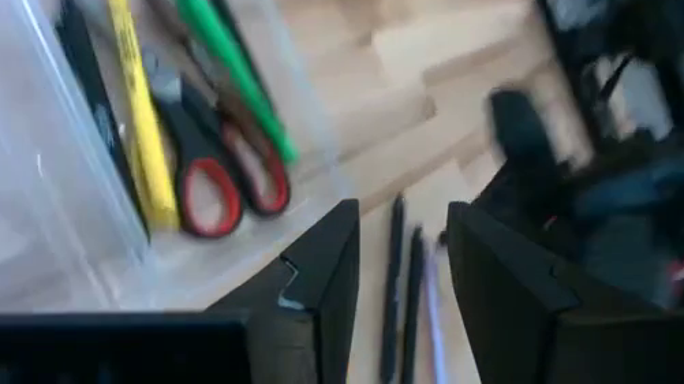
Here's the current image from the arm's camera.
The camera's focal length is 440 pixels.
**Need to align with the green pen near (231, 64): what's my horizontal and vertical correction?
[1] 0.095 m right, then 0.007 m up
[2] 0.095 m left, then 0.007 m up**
[2] 0.095 m left, then 0.007 m up

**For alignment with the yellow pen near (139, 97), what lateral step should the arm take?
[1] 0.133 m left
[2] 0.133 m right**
[1] 0.133 m left

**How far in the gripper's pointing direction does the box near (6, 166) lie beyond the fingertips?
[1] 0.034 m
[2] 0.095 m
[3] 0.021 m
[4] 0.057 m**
[2] 0.095 m

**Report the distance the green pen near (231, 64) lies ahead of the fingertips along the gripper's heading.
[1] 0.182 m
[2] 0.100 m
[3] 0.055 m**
[1] 0.182 m

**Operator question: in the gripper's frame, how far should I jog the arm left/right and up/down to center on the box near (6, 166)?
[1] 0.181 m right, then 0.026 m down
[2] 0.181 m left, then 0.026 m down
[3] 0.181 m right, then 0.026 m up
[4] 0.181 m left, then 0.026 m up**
[2] 0.181 m left, then 0.026 m down

